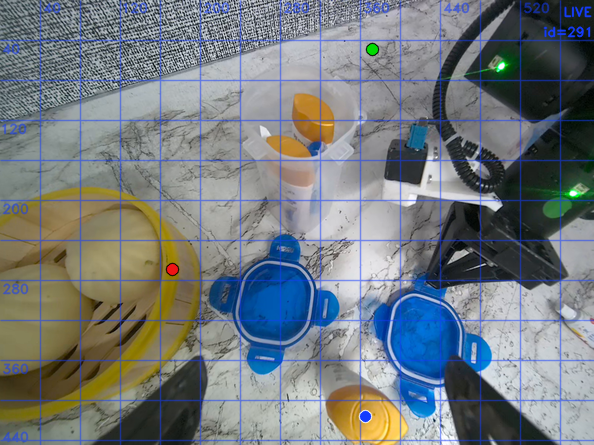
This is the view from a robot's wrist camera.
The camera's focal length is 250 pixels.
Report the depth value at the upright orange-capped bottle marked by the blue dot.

approx. 12.2cm

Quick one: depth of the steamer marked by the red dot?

approx. 21.0cm

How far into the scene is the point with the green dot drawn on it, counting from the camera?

approx. 39.5cm

